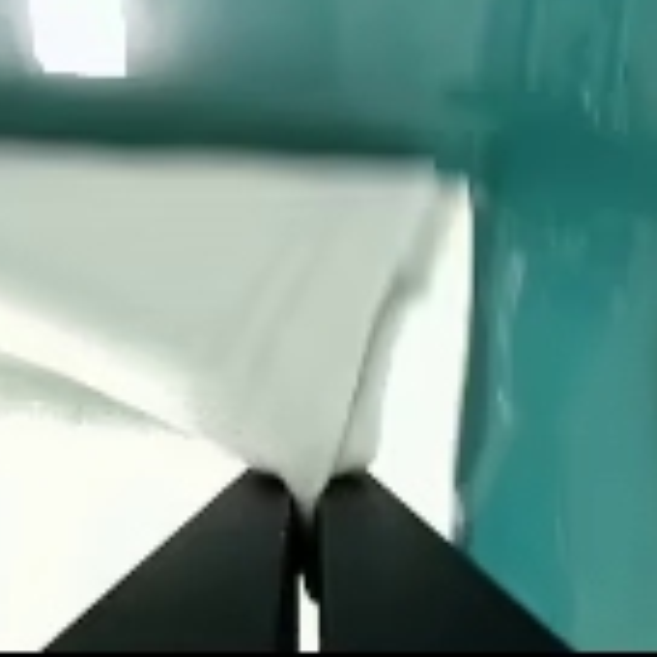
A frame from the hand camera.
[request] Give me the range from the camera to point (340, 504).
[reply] Estimated at 5.5 inches.
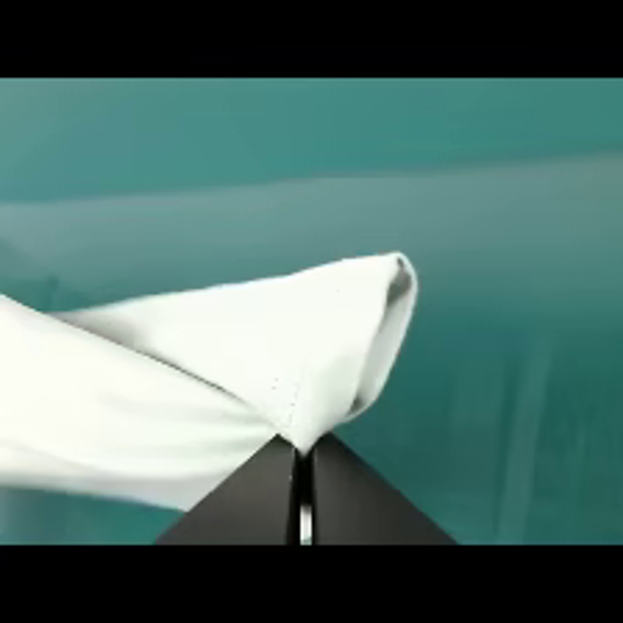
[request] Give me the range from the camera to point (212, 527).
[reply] Estimated at 4.3 inches.
